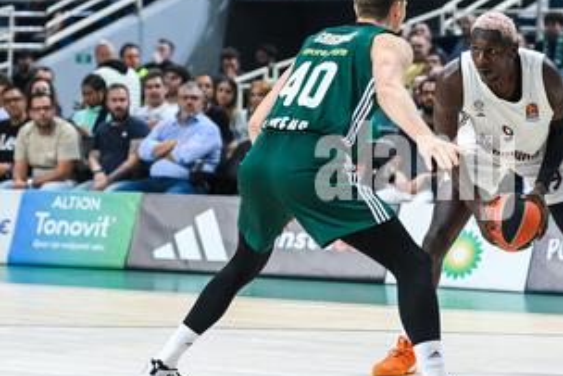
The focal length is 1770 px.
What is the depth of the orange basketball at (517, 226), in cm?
869.5
